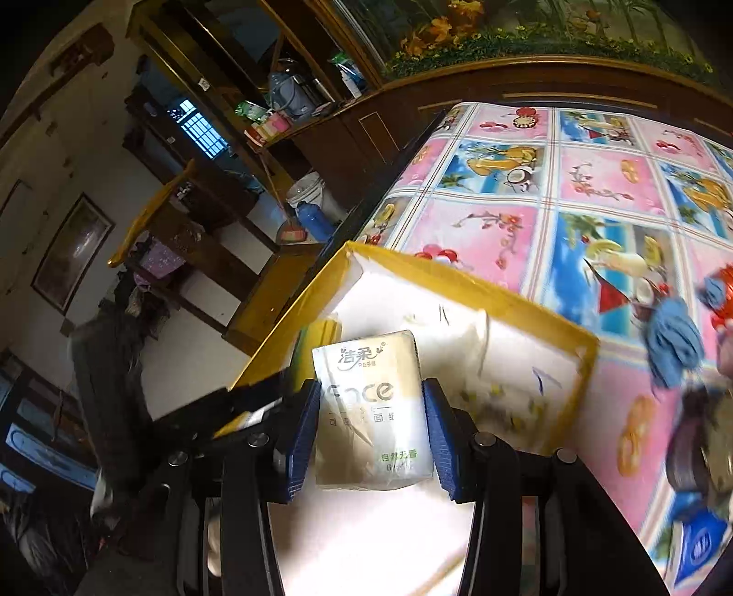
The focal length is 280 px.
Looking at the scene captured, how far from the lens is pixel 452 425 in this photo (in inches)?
3.67

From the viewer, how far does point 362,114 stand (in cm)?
113.3

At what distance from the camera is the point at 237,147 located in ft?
5.308

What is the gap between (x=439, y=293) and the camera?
0.248 m

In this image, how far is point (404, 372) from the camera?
11.6 cm

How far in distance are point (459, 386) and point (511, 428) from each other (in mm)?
52

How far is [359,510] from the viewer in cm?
18.5

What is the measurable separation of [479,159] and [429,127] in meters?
0.180

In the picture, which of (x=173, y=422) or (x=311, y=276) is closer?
(x=173, y=422)

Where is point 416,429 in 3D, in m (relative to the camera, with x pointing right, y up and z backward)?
(0.019, -0.047, -0.109)

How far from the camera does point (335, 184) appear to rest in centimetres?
161.6

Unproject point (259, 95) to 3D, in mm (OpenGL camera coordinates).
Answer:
(-778, 1530, -1409)

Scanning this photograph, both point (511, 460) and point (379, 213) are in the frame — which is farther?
point (379, 213)

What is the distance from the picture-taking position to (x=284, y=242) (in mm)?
2034

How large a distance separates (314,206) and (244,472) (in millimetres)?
1691

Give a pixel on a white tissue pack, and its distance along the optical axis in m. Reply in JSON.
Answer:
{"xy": [371, 412], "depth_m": 0.112}

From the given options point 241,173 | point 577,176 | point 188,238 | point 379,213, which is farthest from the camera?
point 241,173

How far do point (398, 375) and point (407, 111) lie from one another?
1.397m
